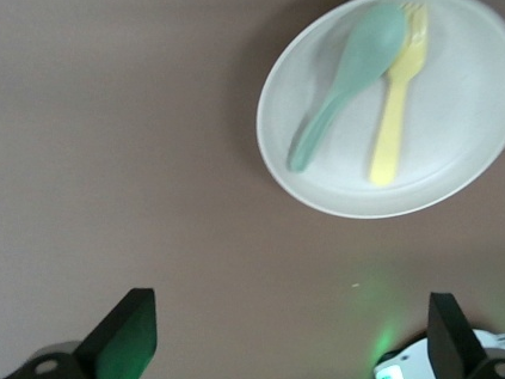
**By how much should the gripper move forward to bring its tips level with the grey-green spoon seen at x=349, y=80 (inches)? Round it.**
7 in

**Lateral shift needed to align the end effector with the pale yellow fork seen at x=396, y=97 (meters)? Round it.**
right 0.07 m

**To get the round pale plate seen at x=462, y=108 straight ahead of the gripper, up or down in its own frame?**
up

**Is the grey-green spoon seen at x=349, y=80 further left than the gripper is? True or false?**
false

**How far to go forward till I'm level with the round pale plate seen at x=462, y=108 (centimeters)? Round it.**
22 cm

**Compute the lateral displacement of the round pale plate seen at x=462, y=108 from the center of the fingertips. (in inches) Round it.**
right 5 in

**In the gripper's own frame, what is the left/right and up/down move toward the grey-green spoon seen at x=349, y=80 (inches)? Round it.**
right 1 in, up 4 in

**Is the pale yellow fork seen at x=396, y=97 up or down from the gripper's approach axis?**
up

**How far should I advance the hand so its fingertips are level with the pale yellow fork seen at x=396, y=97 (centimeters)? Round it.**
20 cm

